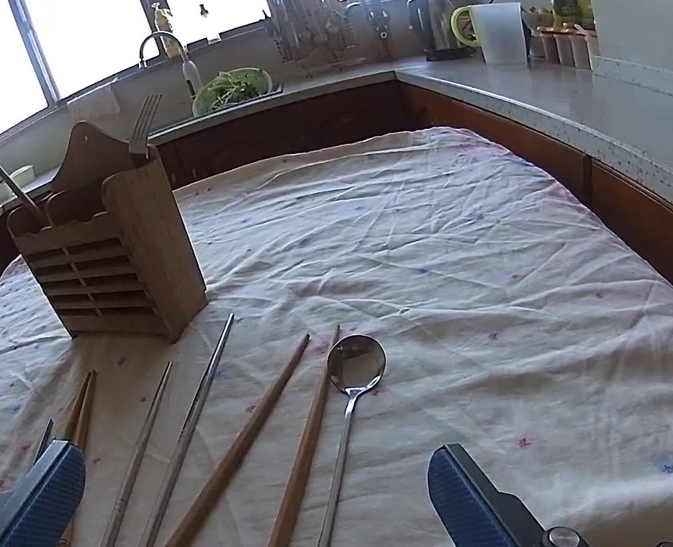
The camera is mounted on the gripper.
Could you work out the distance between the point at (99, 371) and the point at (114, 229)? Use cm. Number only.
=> 12.2
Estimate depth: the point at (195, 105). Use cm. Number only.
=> 150.1
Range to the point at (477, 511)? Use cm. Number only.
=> 8.2
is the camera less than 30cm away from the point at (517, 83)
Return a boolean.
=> False
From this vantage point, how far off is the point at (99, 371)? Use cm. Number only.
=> 32.0
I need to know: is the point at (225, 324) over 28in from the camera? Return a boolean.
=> False
